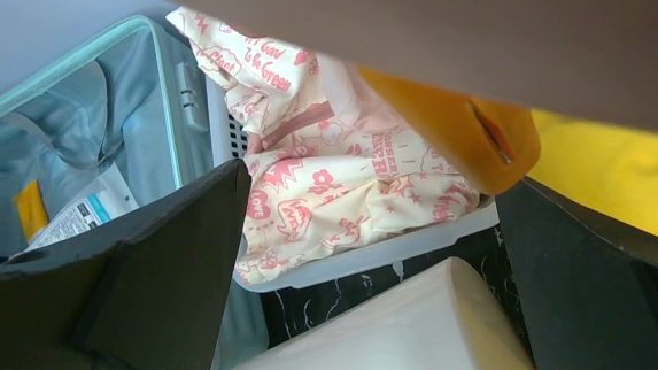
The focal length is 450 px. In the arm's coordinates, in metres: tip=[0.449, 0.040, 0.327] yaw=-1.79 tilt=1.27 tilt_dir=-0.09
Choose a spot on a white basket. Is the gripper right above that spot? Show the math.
White basket: pixel (227, 138)
Spot straight below the gripper: (477, 243)
Error right in the image ≈ -0.234 m
Error up in the image ≈ 0.111 m
Image right, in the arm's axes = (cos(yaw), sin(yaw)) = (cos(-1.79), sin(-1.79)) = (-0.217, -0.976)
Image up, in the arm's axes = (-sin(yaw), cos(yaw)) = (0.976, -0.217)
Move = error right * image right + error up * image up = -0.234 * (-0.217, -0.976) + 0.111 * (0.976, -0.217) = (0.159, 0.204) m
Goal = tip + move = (0.449, 0.040) + (0.159, 0.204) = (0.608, 0.244) m
Length of the move = sqrt(0.159^2 + 0.204^2) = 0.259 m
Lined up (within 0.02 m)? 0.259 >= 0.02, so no
